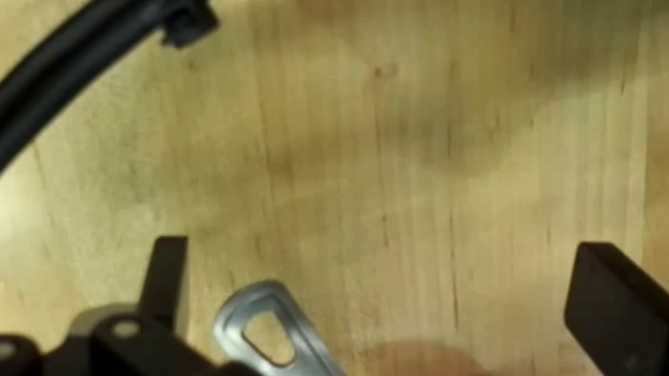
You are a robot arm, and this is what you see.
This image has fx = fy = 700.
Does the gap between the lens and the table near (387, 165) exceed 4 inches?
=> yes
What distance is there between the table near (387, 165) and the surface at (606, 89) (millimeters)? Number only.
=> 63
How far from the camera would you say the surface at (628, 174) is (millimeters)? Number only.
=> 211
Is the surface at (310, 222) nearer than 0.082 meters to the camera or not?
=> no
